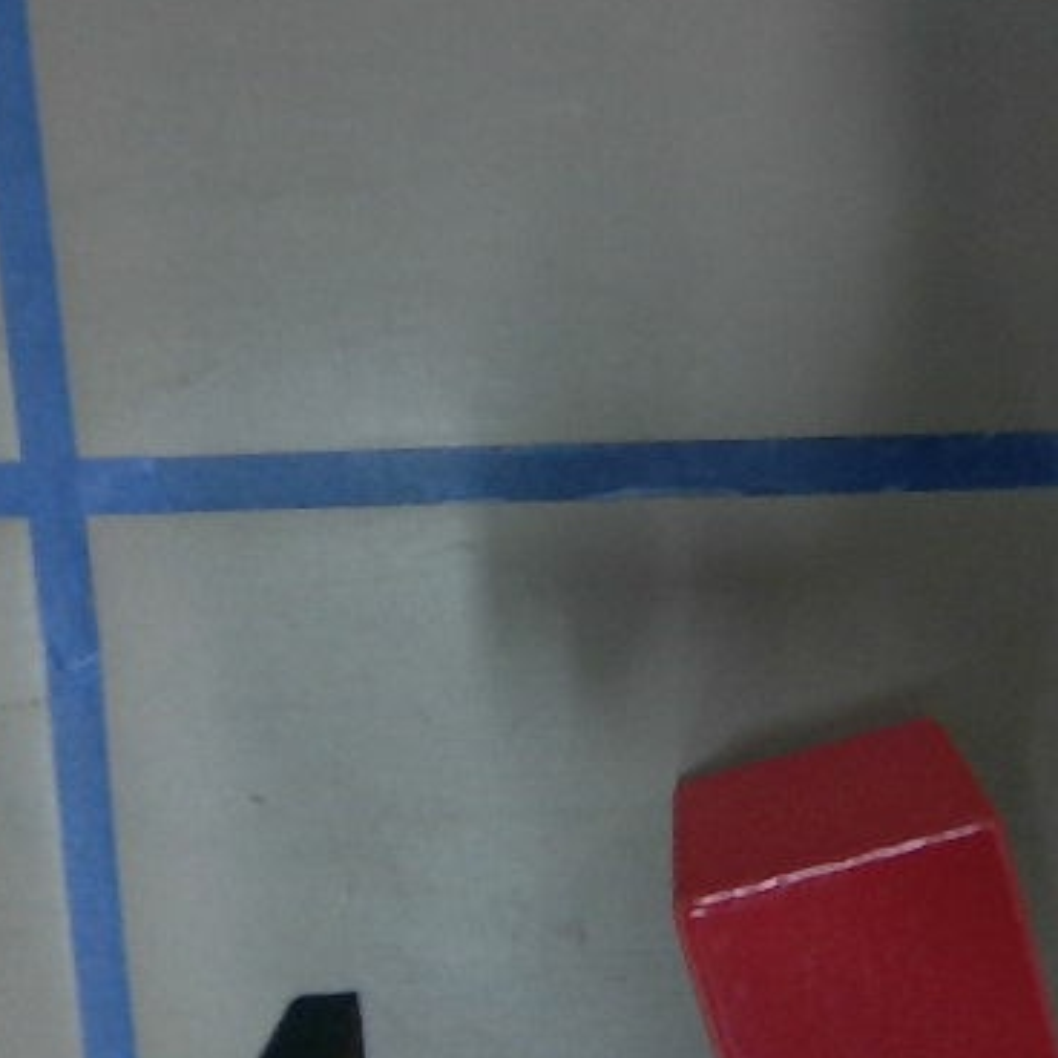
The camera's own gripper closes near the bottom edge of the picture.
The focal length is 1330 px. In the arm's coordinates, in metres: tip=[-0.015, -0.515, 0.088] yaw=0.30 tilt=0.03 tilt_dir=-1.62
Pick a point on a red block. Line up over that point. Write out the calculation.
Red block: at (869, 993)
Where the gripper would land: (747, 908)
Gap right in the image ≈ 0.017 m
Gap up in the image ≈ -0.014 m
Image right, in the arm's axes = (cos(yaw), sin(yaw)) = (cos(0.30), sin(0.30)) = (0.955, 0.296)
Image up, in the arm's axes = (-sin(yaw), cos(yaw)) = (-0.296, 0.955)
Move = gap right · image right + gap up · image up = 0.017 · (0.955, 0.296) + (-0.014) · (-0.296, 0.955) = (0.020, -0.008) m
Target = tip + move = (-0.015, -0.515) + (0.020, -0.008) = (0.005, -0.523) m
Distance to move = √(0.020² + (-0.008)²) = 0.022 m
Lined up to begin with (within 0.02 m)? 0.022 ≥ 0.02, so no
